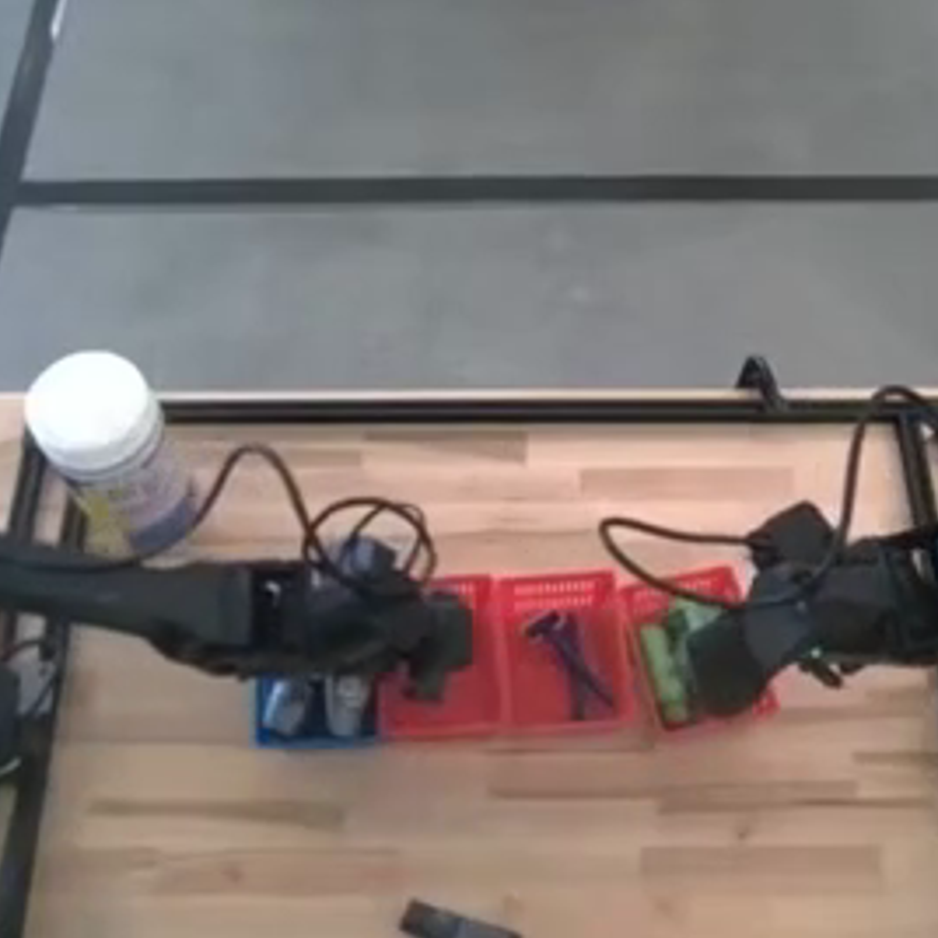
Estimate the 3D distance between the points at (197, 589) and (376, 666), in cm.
18.7
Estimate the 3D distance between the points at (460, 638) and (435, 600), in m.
0.039
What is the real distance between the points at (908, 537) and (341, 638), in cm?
38.5
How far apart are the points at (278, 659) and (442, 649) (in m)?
0.144
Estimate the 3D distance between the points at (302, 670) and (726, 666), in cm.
31.1
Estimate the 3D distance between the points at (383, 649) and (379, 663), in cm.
1.4
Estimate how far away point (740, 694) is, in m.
0.763
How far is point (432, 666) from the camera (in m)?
0.890
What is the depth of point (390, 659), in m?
0.909
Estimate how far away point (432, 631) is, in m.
0.884
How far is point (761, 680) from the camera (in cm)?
77.1
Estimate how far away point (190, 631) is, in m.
0.758
